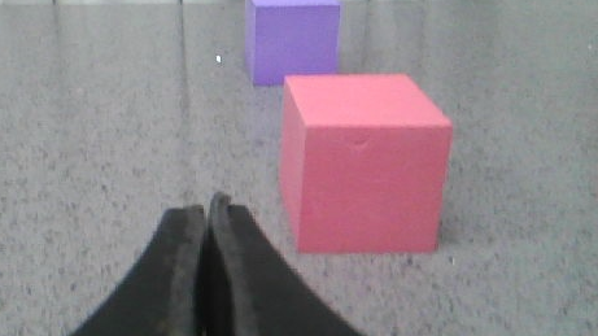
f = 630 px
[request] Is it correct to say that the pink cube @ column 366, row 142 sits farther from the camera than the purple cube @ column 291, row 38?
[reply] no
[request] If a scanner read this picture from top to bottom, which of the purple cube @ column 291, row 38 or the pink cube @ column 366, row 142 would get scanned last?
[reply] the pink cube
